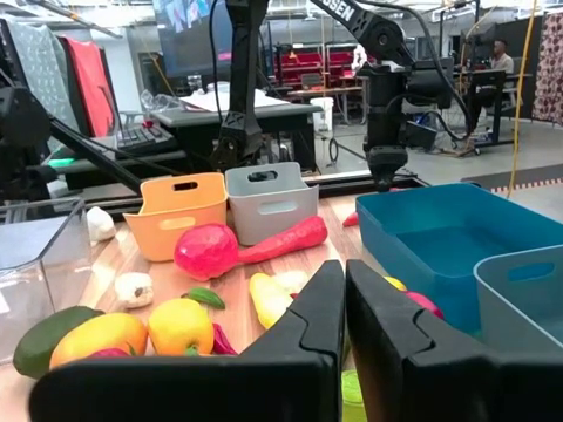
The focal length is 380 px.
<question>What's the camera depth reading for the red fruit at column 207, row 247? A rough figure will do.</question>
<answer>About 472 millimetres</answer>
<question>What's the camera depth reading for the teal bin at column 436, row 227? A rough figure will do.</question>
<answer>About 601 millimetres</answer>
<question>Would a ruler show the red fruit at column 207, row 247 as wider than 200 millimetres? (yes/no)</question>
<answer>No</answer>
